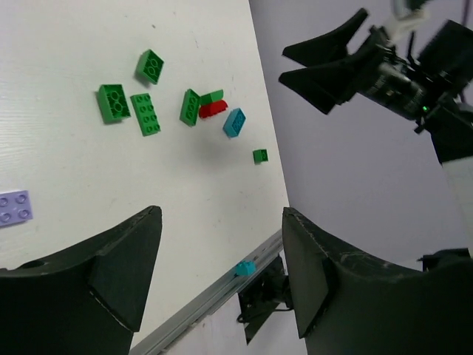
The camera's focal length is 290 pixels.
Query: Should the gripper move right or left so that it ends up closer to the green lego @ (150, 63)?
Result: left
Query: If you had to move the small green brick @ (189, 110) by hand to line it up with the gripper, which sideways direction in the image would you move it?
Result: right
